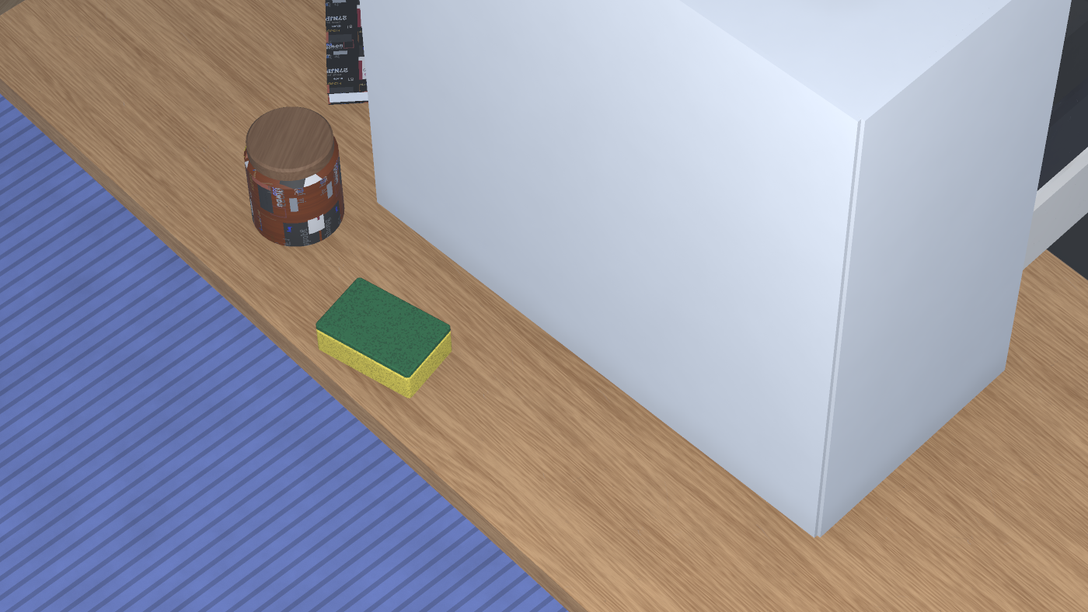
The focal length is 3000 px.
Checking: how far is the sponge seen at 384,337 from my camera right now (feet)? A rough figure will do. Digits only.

8

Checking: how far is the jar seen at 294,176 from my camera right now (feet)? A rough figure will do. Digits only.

8

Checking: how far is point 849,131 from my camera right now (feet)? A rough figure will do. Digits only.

7

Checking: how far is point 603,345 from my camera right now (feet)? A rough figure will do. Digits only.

8

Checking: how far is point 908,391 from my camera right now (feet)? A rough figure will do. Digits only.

8

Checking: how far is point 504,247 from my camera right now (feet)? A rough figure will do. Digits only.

8

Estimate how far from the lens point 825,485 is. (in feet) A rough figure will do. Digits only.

8

